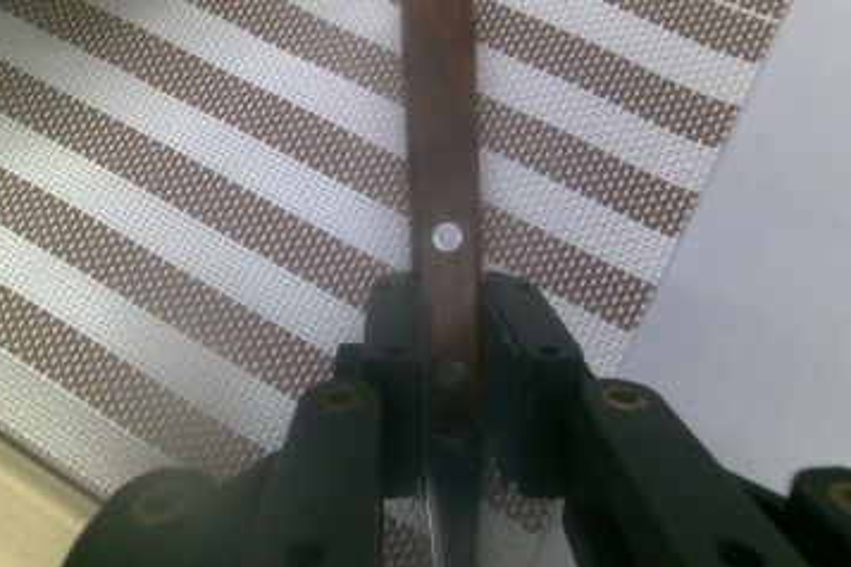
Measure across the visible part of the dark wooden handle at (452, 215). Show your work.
Physical span: about 1.1 cm
Opposite edges: (411, 217), (478, 215)
Apparent span = sqrt((478 - 411)^2 + (217 - 215)^2) = 67 px
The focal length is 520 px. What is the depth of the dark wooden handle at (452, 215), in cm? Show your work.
Depth = focal length * physical span / apparent span = 520 * 1.1 / 67 = 8.5 cm
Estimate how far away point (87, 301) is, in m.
0.111
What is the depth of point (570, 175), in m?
0.111
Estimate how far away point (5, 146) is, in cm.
11.9
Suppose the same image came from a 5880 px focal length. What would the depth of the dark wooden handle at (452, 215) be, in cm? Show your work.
Depth = focal length * physical span / apparent span = 5880 * 1.1 / 67 = 96.5 cm
